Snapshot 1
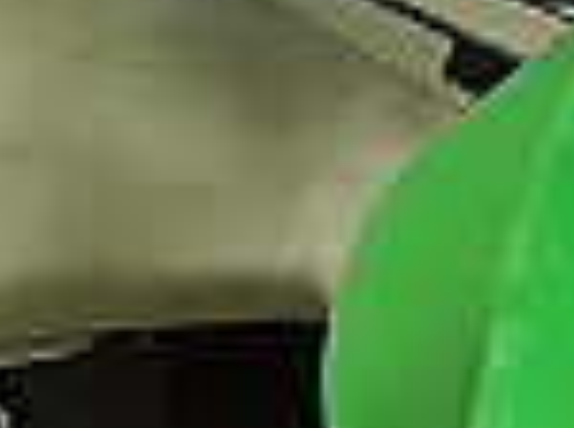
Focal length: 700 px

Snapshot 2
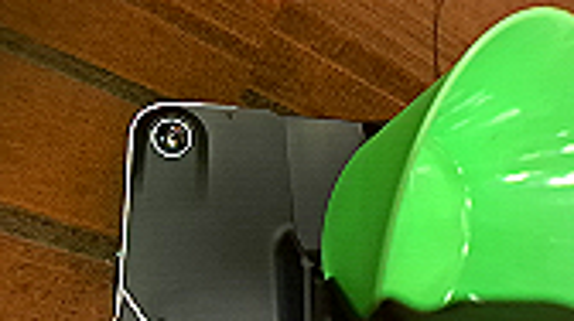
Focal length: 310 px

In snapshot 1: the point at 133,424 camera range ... 60.2 cm
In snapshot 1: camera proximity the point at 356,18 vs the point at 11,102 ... the point at 356,18
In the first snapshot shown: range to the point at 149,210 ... 96.6 cm
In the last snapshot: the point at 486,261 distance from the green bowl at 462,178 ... 4.6 cm
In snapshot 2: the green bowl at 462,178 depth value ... 17.1 cm
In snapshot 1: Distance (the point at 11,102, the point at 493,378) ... 83.5 cm
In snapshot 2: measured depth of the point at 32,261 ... 57.1 cm
